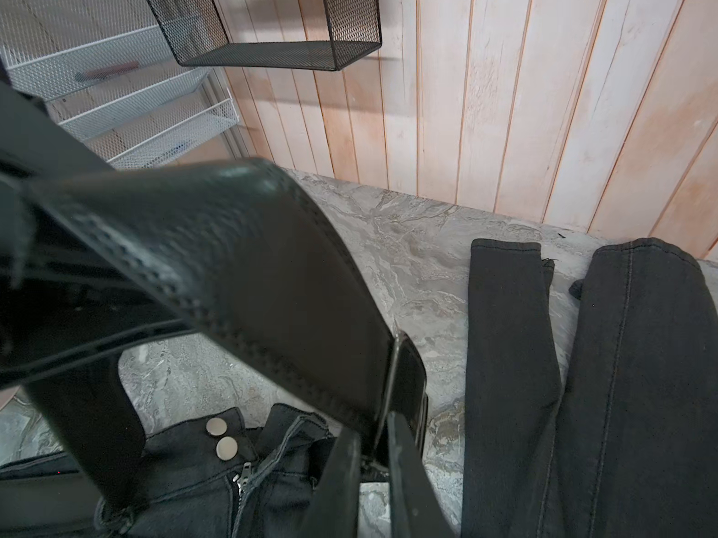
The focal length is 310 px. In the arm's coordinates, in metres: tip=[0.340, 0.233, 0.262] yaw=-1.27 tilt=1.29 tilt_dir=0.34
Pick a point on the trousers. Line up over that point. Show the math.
Trousers: pixel (613, 452)
Spot straight below the gripper: (379, 434)
Gap right in the image ≈ 0.178 m
Gap up in the image ≈ 0.057 m, ignoring height (the point only appears below the landing spot because of the viewpoint)
Image right, in the arm's axes = (cos(yaw), sin(yaw)) = (cos(-1.27), sin(-1.27)) = (0.296, -0.955)
Image up, in the arm's axes = (-sin(yaw), cos(yaw)) = (0.955, 0.296)
Move = gap right × image right + gap up × image up = 0.178 × (0.296, -0.955) + 0.057 × (0.955, 0.296) = (0.107, -0.153) m
New position = tip + move = (0.340, 0.233) + (0.107, -0.153) = (0.447, 0.080) m
Distance to move = √(0.107² + (-0.153)²) = 0.187 m
Lined up before the move (within 0.02 m)? 0.187 ≥ 0.02, so no
